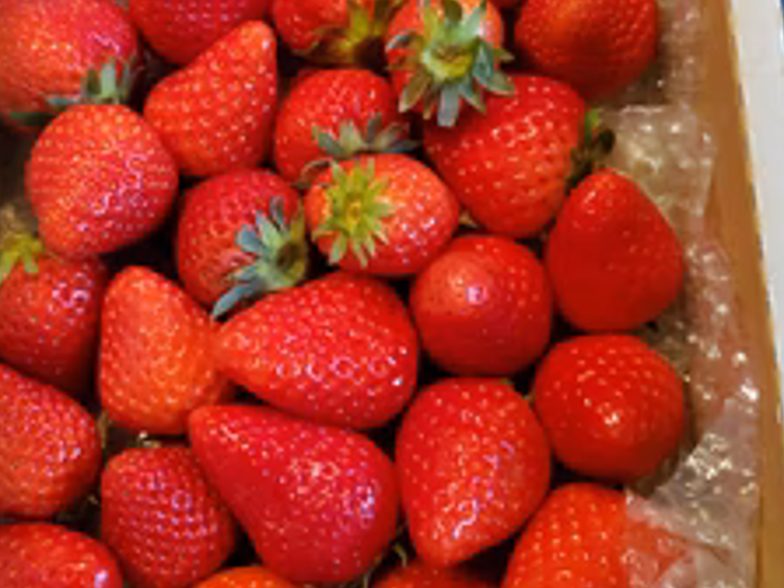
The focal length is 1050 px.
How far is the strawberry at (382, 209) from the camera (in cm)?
29.4
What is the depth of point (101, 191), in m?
0.23
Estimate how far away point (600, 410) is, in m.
0.28
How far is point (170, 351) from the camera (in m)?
0.28
